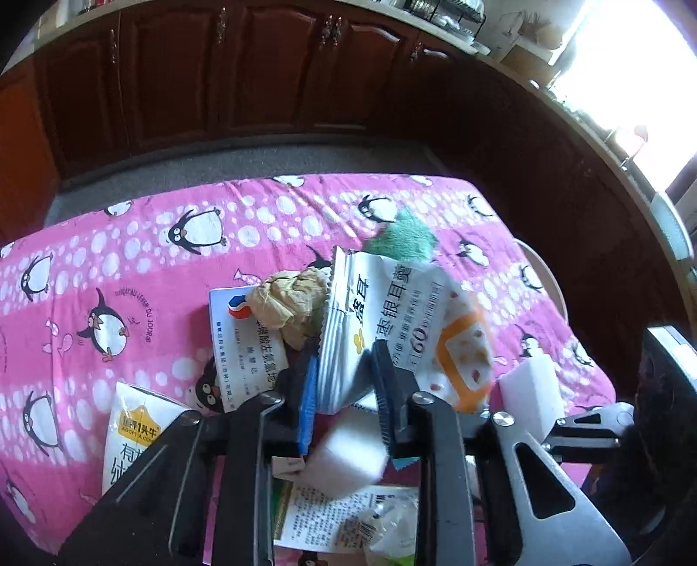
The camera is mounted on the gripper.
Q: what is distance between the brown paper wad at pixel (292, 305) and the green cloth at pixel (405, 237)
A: My estimate is 8.3 cm.
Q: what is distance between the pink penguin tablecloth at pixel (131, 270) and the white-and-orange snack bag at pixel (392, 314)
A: My estimate is 20.3 cm.
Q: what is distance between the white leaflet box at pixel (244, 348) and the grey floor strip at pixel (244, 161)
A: My estimate is 111.6 cm.
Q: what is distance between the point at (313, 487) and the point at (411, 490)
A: My estimate is 6.3 cm.
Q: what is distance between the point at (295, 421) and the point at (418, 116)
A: My estimate is 160.8 cm.
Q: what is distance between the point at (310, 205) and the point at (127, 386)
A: My estimate is 22.3 cm.
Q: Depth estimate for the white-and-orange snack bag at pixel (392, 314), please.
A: It's roughly 12.8 cm from the lens.
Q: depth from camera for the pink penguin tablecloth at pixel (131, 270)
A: 16.9 cm or so.
